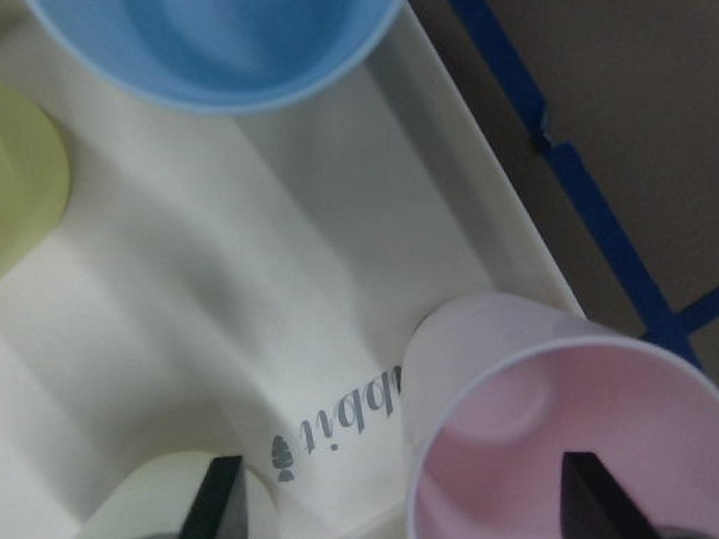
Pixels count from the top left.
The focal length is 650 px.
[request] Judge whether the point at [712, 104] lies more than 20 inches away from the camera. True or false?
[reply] false
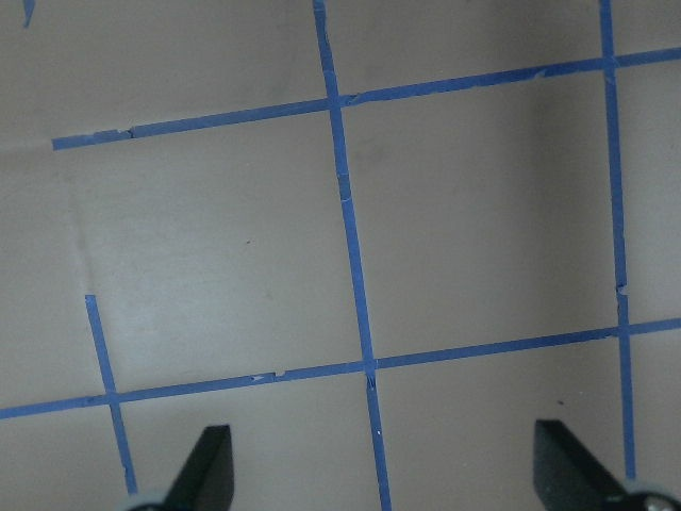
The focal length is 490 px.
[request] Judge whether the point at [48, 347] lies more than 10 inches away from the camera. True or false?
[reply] true
